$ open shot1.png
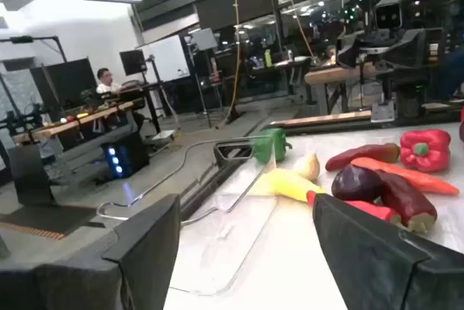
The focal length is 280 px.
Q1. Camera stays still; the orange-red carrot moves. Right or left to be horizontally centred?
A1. Left.

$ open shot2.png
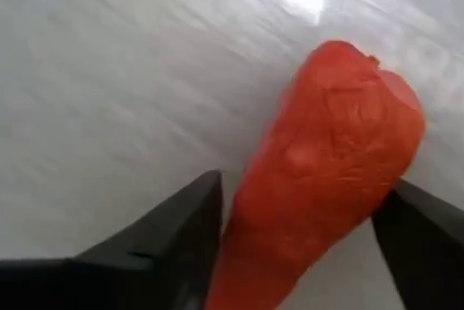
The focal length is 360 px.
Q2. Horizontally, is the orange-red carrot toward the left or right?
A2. Right.

